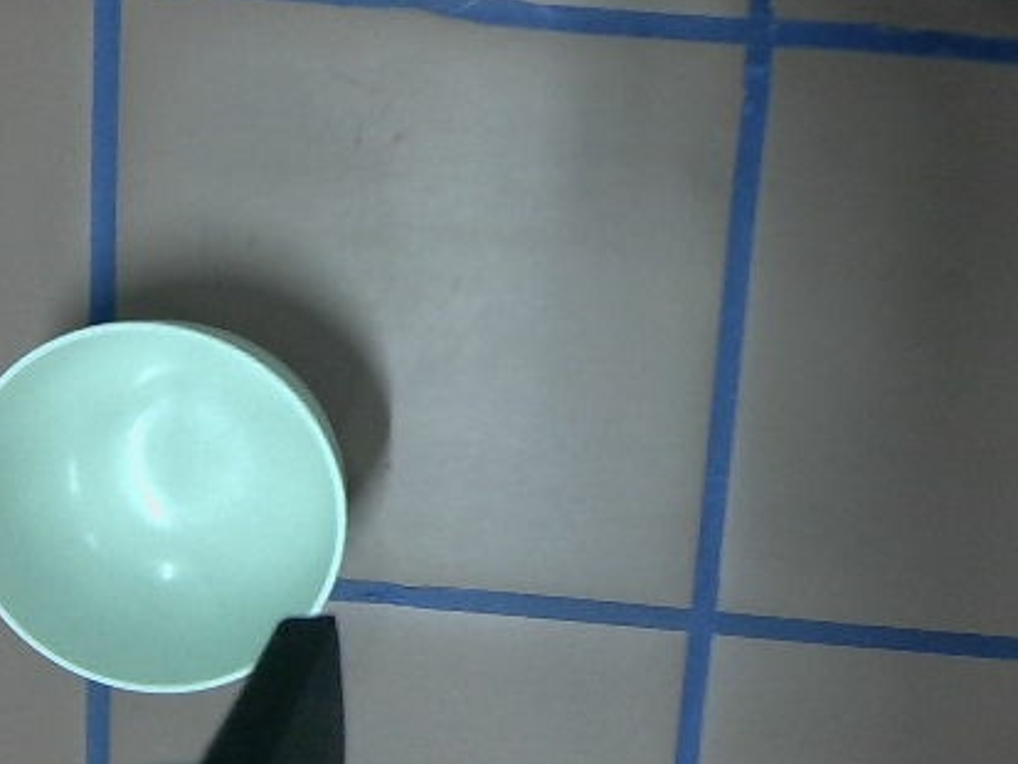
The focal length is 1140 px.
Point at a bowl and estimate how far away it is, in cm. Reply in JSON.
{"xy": [151, 486], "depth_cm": 44.7}
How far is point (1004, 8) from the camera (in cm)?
42.4
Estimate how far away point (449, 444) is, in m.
0.453
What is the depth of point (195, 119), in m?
0.433
